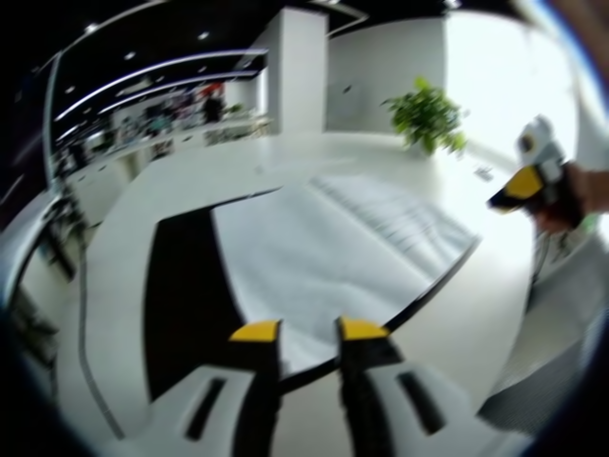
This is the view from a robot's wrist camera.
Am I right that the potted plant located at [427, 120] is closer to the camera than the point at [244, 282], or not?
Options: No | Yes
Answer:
No
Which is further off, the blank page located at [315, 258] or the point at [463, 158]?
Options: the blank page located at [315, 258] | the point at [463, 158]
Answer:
the point at [463, 158]
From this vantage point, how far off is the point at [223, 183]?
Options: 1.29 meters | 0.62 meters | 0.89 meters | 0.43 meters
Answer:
0.43 meters
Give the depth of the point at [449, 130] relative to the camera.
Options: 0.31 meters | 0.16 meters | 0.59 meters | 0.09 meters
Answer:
0.59 meters
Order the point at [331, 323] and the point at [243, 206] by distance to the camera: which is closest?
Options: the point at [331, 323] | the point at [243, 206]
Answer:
the point at [331, 323]
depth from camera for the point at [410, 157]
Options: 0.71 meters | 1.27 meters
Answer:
0.71 meters
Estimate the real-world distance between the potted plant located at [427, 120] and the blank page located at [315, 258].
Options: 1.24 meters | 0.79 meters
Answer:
0.79 meters
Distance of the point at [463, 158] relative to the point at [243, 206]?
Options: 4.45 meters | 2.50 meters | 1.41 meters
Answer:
1.41 meters
